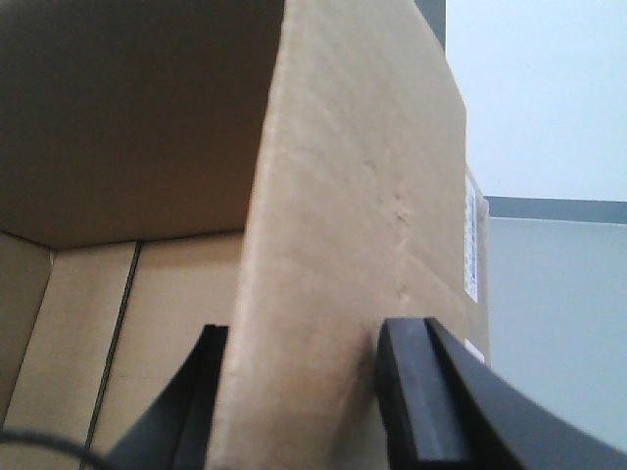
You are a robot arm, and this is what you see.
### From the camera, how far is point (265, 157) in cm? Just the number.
9.1

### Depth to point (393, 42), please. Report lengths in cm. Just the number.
14.2

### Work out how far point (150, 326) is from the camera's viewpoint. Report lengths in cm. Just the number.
38.3

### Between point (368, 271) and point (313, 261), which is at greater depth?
point (368, 271)

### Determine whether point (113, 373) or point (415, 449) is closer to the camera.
point (415, 449)

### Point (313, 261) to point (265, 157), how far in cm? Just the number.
2.2

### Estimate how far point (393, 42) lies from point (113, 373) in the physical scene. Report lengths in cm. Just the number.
34.0

